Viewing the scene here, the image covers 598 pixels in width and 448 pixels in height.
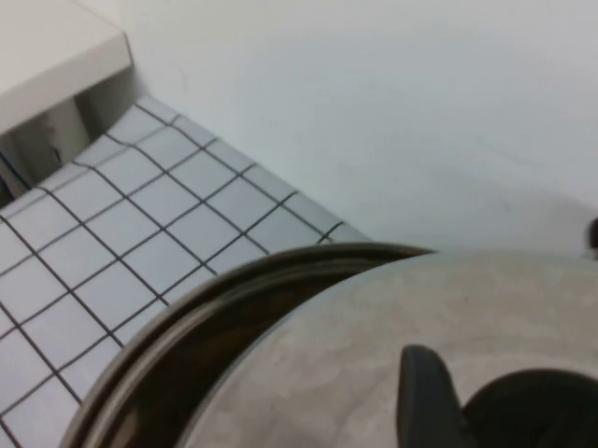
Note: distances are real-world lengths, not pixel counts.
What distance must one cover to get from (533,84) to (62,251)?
34.3 cm

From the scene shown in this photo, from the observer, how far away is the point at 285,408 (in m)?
0.17

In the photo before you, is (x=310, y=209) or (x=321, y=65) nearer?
(x=321, y=65)

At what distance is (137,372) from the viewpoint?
0.761 ft

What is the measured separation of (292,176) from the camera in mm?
473

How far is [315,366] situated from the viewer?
0.18 meters

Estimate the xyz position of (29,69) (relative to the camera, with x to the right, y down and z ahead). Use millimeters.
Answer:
(-226, -141, 483)

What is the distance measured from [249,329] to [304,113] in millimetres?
202

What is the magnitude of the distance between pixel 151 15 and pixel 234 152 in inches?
5.23

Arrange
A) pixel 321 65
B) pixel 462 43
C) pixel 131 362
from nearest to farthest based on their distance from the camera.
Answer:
pixel 131 362
pixel 462 43
pixel 321 65

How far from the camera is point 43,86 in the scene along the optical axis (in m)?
0.49

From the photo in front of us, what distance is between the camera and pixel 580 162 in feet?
0.94

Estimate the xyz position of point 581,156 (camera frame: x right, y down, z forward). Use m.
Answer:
(0.142, -0.040, 0.285)

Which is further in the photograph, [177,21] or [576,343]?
[177,21]

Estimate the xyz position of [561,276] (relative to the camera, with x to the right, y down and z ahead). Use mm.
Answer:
(83, 13, 180)

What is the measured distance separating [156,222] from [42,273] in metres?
0.09

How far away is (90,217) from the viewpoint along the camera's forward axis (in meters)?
0.46

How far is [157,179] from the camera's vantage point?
48.6 cm

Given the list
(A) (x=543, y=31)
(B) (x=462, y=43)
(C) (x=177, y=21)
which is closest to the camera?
(A) (x=543, y=31)

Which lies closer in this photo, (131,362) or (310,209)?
(131,362)

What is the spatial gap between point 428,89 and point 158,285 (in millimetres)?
231

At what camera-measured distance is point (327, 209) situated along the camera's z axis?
466 mm

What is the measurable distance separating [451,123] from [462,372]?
203 millimetres
